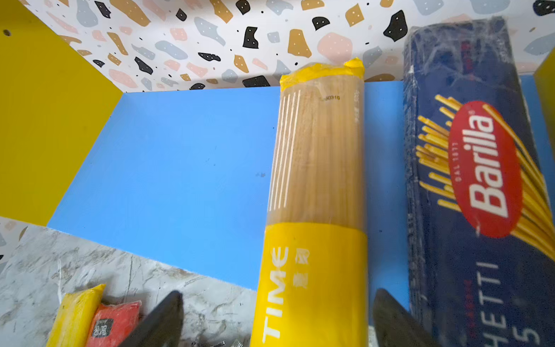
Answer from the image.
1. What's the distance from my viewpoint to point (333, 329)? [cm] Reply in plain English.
From the viewpoint of this photo, point (333, 329) is 13.6 cm away.
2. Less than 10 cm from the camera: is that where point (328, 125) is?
no
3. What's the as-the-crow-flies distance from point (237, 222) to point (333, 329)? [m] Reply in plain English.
The segment joining point (237, 222) and point (333, 329) has a length of 0.113 m.
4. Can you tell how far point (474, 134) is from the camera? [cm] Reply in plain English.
Point (474, 134) sits 14.5 cm from the camera.
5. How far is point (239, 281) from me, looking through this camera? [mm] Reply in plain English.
The range from the camera to point (239, 281) is 195 mm.
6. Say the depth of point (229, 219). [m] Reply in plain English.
Along the camera's viewing axis, point (229, 219) is 0.220 m out.
